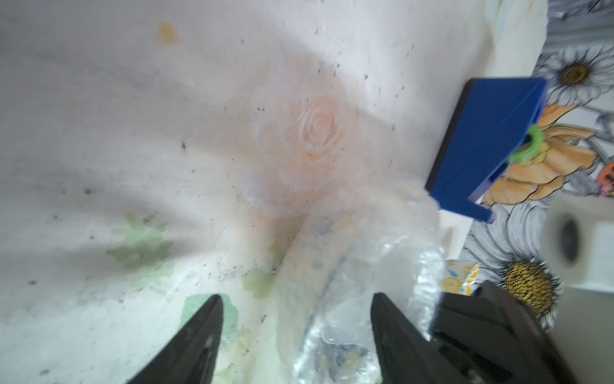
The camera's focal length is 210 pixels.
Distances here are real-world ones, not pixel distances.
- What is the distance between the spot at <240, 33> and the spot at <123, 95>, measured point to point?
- 48 millimeters
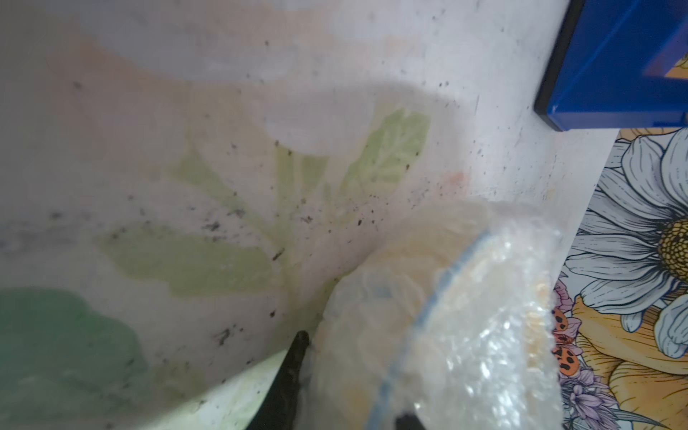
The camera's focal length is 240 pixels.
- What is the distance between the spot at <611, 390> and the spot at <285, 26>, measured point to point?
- 770 millimeters
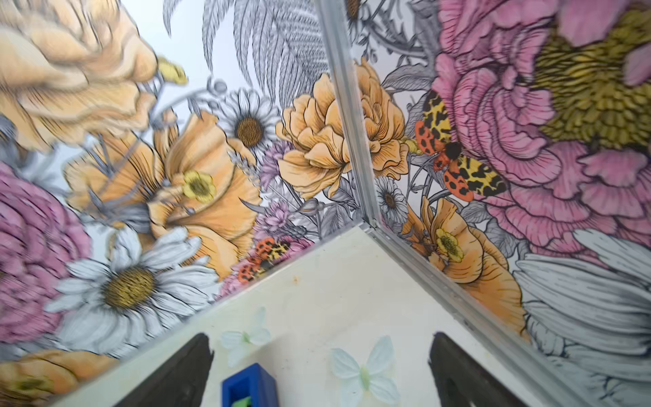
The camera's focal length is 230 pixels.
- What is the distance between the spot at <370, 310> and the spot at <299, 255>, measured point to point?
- 236 millimeters
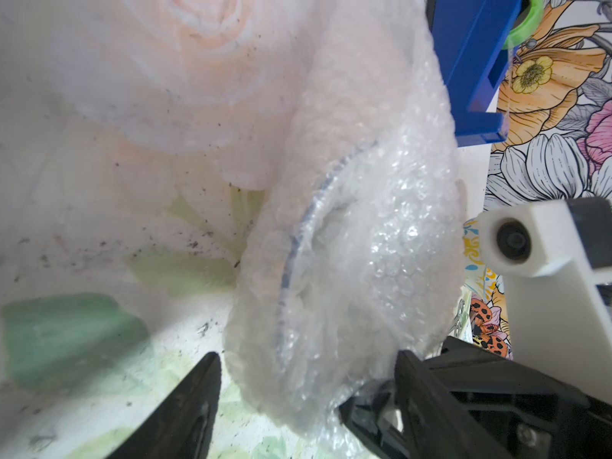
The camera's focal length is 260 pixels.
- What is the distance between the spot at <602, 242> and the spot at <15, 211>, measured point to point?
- 209 millimeters
